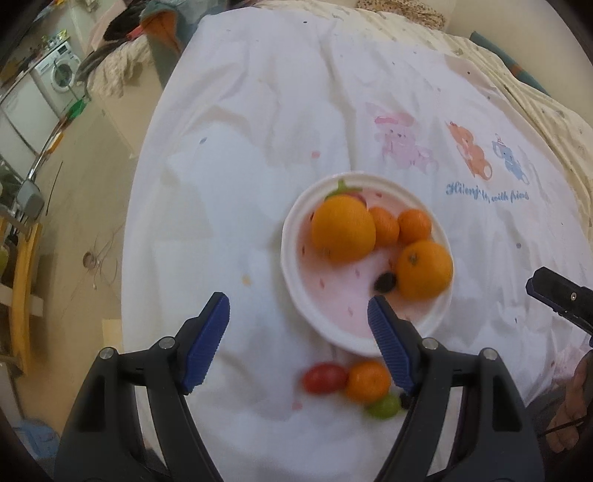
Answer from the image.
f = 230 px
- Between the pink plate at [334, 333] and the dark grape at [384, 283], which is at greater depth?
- the dark grape
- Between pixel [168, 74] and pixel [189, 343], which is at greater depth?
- pixel [168, 74]
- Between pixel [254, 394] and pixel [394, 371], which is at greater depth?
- pixel [254, 394]
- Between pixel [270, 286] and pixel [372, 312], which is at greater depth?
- pixel [270, 286]
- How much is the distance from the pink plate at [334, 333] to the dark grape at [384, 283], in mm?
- ~75 mm
